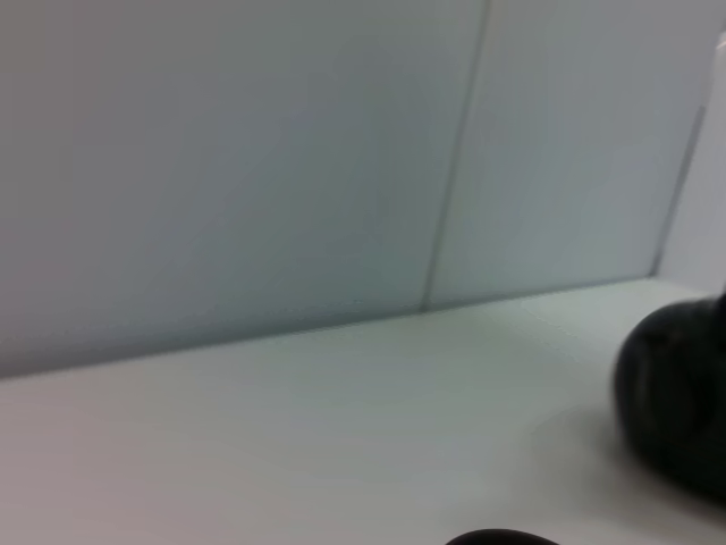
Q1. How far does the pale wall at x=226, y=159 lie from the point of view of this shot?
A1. Roughly 42.2 cm

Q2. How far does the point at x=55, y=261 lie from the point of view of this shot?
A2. Roughly 38.5 cm

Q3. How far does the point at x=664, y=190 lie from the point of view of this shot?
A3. Roughly 80.3 cm

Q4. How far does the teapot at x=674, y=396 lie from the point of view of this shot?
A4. Roughly 33.8 cm

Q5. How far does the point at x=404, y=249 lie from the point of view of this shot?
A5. Roughly 54.2 cm

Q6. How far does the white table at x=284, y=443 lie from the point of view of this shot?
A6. Roughly 34.7 cm

